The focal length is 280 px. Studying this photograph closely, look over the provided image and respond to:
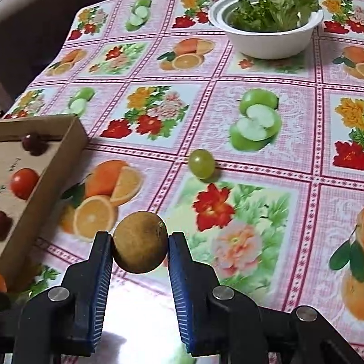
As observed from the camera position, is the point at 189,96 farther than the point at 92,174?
Yes

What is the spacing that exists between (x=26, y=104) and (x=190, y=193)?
357 millimetres

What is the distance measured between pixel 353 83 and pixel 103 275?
0.307 meters

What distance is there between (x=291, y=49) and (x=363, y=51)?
116 millimetres

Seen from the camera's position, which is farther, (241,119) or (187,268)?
(241,119)

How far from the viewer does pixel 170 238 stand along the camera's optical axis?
0.393 feet

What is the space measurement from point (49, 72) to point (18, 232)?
37.5 centimetres

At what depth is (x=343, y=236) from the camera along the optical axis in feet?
0.571

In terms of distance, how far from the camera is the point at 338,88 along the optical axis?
0.258m

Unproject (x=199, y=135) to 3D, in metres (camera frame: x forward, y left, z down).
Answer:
(0.270, -0.018, -0.045)

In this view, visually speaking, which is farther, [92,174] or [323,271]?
[92,174]

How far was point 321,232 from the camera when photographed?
0.596ft

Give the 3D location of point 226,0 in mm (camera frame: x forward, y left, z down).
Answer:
(334, -72, -251)

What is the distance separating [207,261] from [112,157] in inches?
5.88

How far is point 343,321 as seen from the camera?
5.51 inches

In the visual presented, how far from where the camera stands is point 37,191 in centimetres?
22.8

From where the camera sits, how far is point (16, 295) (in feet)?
0.659

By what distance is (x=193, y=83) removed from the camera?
1.049 feet

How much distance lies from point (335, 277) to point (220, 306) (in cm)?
12.4

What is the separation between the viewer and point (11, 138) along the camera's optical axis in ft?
1.131

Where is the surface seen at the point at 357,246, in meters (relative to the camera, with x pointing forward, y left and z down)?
(0.166, -0.124, 0.046)

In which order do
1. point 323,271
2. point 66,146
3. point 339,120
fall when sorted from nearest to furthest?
1. point 323,271
2. point 339,120
3. point 66,146

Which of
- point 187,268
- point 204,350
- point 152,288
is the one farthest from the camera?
point 152,288
